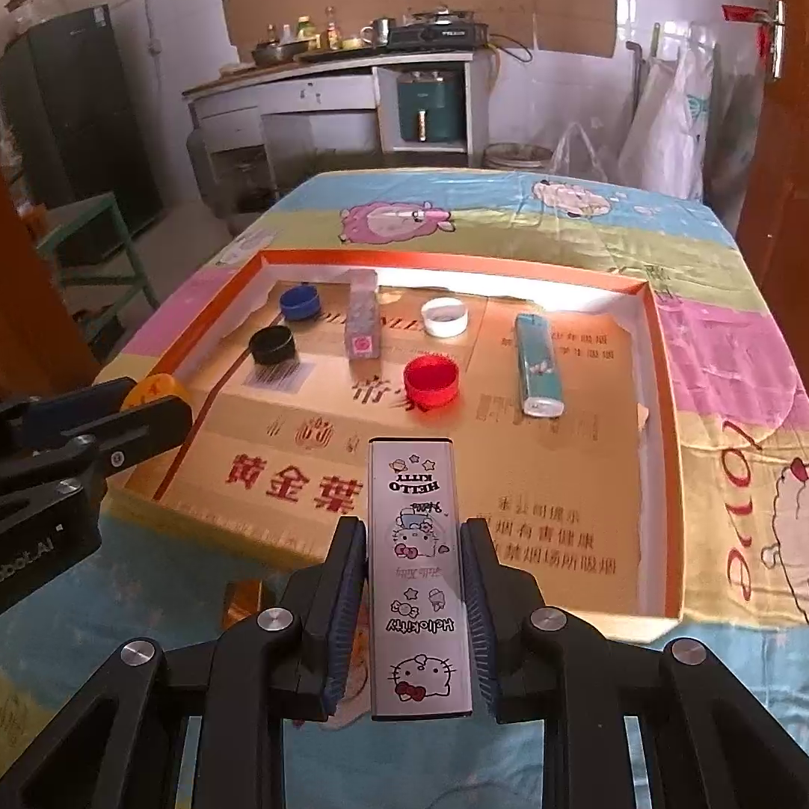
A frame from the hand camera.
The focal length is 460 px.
With +z pointing forward from the camera, does the white Hello Kitty lighter @ column 418, row 609 have the lesser z coordinate compared with the cap @ column 431, row 376?
yes
Suppose someone insists the white Hello Kitty lighter @ column 418, row 609 is not farther from the camera than the cap @ column 431, row 376. Are they right or wrong?
right
